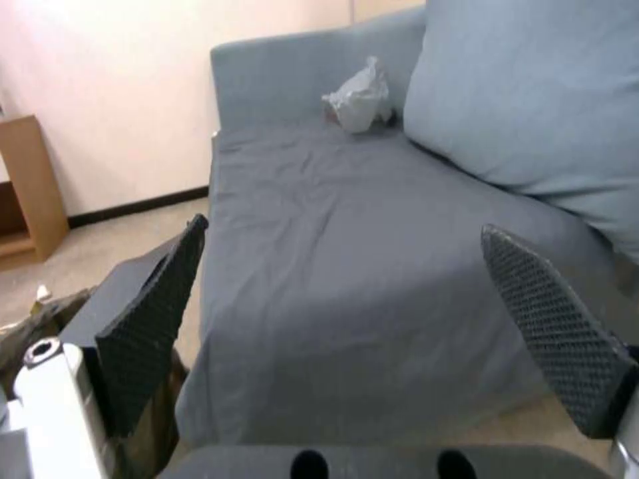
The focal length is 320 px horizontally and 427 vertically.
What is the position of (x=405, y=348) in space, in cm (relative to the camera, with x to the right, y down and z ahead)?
(10.9, 10.5, 41.7)

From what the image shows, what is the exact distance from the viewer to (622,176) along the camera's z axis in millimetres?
434

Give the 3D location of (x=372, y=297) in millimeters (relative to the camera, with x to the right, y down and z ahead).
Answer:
(64, 53, 400)

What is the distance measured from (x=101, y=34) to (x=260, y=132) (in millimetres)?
832

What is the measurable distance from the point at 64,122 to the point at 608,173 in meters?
1.873

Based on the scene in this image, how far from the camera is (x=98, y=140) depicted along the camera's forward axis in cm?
149.7

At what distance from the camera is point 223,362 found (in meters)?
0.368

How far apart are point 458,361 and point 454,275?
3.68 inches

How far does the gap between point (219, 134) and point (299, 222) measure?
84.7cm

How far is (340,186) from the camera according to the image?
67.8 centimetres

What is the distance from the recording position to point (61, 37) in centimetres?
135.1

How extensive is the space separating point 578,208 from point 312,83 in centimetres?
123.6

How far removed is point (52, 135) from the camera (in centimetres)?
143.6

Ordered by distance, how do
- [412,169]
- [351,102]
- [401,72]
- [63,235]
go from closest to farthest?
[412,169], [351,102], [401,72], [63,235]

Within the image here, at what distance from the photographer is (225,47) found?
1.427 meters

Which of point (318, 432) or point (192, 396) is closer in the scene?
point (192, 396)

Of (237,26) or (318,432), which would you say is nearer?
(318,432)

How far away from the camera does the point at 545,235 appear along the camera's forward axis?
466 mm

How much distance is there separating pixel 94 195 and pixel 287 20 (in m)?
1.146

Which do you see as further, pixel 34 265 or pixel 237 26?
pixel 237 26

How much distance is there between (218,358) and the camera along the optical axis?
367mm

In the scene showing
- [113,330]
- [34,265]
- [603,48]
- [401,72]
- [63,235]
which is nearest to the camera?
[113,330]

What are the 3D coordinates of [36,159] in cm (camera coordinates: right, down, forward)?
(-120.7, -25.9, 135.4)
